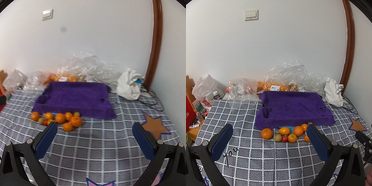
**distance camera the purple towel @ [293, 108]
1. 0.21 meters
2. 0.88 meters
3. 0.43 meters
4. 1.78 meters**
3

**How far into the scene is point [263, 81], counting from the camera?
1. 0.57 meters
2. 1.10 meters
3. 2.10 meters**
1

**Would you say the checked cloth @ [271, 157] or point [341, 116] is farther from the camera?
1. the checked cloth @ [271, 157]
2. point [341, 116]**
2

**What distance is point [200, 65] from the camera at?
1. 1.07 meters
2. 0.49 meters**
2

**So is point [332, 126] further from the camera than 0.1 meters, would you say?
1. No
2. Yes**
2

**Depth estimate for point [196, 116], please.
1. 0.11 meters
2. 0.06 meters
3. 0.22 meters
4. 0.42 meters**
4

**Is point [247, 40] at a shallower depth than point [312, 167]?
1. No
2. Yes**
1

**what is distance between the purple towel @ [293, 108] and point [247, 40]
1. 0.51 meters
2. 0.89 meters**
1

